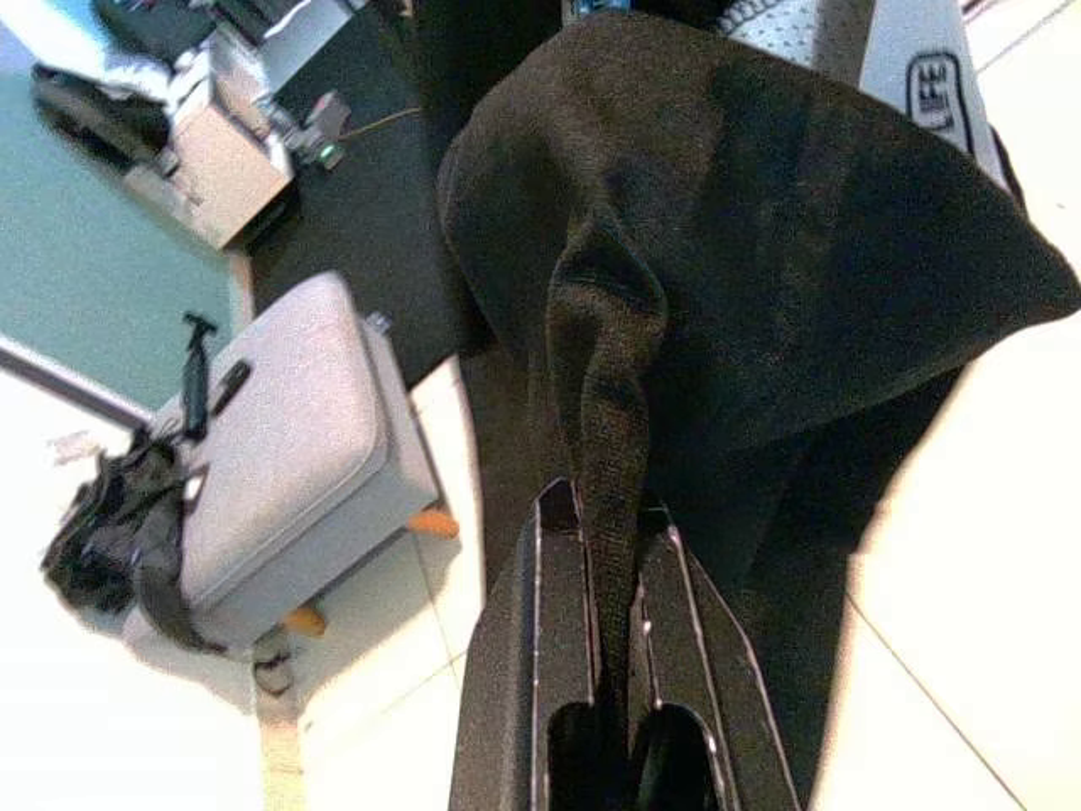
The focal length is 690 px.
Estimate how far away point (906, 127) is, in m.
0.100
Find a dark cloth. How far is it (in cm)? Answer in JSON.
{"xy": [737, 271], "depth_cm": 10.3}
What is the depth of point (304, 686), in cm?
119.5
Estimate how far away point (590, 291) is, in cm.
9.0
